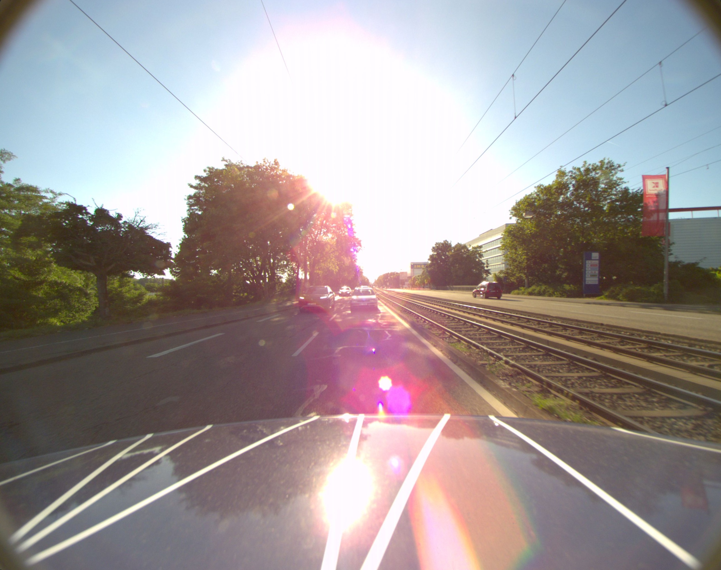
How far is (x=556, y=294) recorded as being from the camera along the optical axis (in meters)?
28.5

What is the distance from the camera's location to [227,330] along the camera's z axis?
10.2 meters

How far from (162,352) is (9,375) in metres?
2.44

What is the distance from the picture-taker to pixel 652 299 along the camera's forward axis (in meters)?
19.0

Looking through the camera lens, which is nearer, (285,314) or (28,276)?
(285,314)

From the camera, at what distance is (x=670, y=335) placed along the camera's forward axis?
8.14m

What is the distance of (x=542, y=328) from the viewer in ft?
33.4

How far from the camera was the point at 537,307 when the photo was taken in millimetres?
19000

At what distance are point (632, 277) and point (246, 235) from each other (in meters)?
38.0

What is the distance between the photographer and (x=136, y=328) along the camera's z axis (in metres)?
9.76

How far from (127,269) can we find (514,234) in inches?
1319

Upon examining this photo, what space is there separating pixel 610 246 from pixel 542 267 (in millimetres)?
7018

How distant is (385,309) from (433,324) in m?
6.29

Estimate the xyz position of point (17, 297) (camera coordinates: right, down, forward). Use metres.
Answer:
(-22.60, 0.64, 16.62)

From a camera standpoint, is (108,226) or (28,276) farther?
(28,276)

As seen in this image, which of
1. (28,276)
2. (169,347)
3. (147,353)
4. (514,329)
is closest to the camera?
(147,353)

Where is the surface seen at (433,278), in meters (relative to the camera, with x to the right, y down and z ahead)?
(22.31, -2.82, 79.31)

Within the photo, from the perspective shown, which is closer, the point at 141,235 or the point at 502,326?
the point at 502,326

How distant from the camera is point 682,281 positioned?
22802mm

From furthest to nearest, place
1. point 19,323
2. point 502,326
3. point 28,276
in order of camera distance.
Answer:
point 28,276 > point 19,323 > point 502,326

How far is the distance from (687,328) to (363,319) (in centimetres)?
1267

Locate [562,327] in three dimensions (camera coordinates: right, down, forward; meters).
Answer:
(7.91, 1.55, 9.98)

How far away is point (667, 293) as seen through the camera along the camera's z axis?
61.2ft
